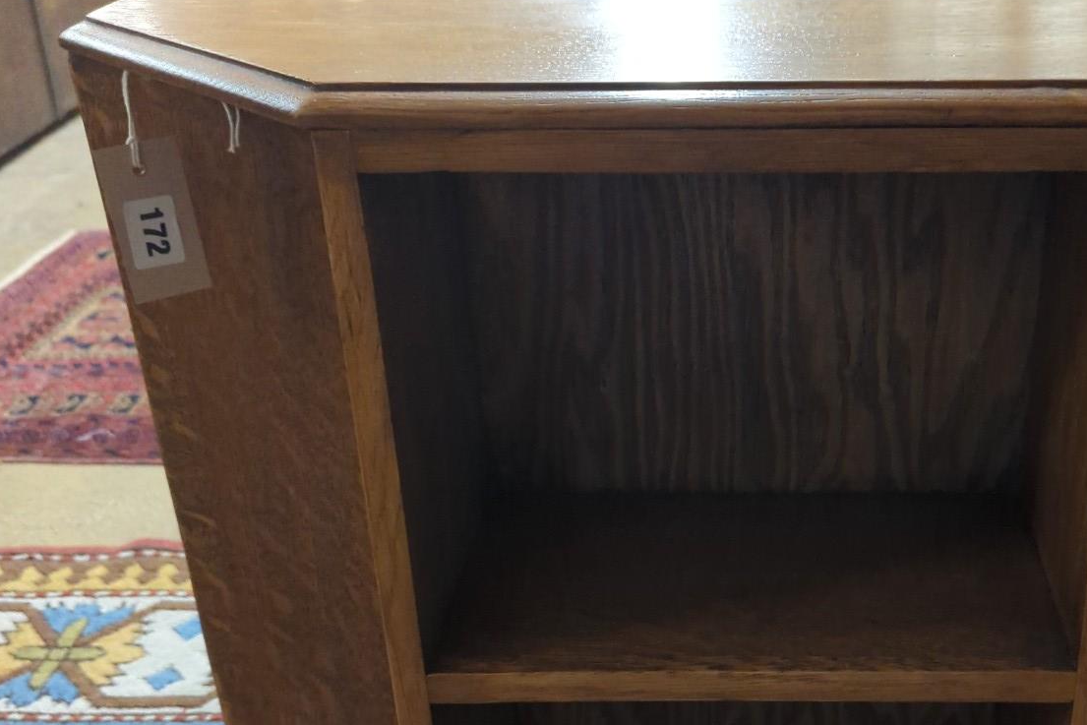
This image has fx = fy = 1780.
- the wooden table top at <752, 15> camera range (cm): 75.5
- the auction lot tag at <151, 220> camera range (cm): 79.5
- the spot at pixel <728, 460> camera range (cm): 95.5
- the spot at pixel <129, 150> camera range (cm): 77.9
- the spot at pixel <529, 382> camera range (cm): 93.7
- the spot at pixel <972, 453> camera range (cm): 95.2
